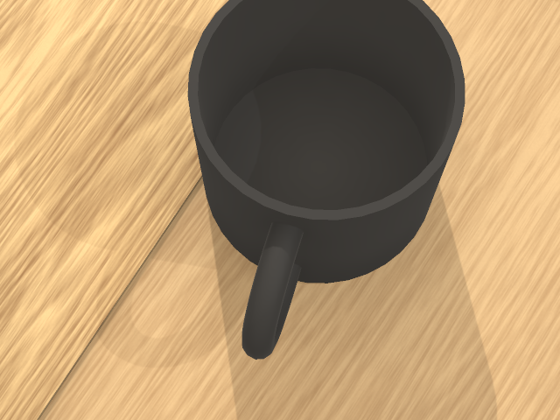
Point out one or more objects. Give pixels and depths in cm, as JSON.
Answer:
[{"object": "mug", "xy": [321, 137], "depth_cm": 42.6}]

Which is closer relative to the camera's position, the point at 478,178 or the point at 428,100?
the point at 428,100

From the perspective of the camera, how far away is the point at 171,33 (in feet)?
1.454

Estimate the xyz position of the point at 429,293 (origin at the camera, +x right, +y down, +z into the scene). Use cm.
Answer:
(5.2, 2.9, 41.6)

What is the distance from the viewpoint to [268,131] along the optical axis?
0.427m

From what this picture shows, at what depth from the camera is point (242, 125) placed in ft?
1.404

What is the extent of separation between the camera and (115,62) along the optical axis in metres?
0.440

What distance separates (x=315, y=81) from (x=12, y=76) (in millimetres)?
111

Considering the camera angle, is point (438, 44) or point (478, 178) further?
point (478, 178)

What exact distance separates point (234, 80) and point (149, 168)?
0.152 ft

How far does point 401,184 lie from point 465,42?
6.4 centimetres

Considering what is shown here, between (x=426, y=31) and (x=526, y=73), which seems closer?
(x=426, y=31)

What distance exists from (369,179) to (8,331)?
136 mm

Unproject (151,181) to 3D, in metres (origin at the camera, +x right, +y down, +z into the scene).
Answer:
(-0.046, -0.010, 0.426)

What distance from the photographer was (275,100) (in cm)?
43.1

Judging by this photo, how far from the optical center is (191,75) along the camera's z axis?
1.169ft

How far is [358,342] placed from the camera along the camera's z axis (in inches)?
16.18

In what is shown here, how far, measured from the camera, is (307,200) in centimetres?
41.9
